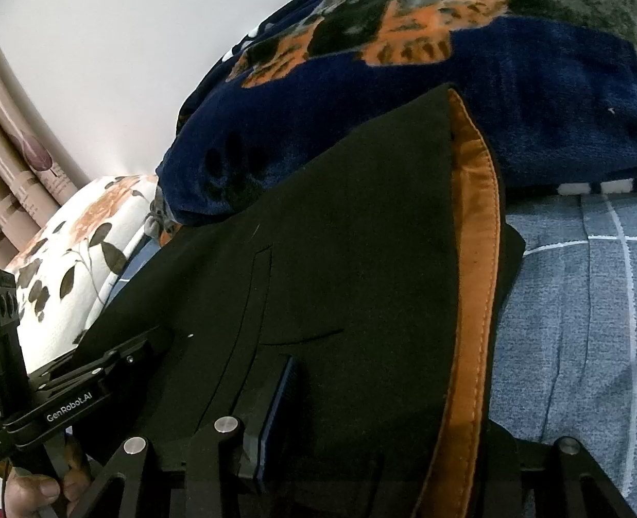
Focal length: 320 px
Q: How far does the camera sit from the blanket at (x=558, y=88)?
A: Around 9 cm.
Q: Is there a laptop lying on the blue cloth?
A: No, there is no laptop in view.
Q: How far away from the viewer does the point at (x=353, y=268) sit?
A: Around 11 cm.
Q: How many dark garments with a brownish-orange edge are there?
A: One
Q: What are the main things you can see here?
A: Dark garment, plush navy fabric, blue checked cloth, leaf-print fabric, curtain, black gripper, fingers
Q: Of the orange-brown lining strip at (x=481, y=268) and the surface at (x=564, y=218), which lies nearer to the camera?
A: The orange-brown lining strip at (x=481, y=268).
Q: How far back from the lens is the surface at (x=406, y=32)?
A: Around 12 cm.
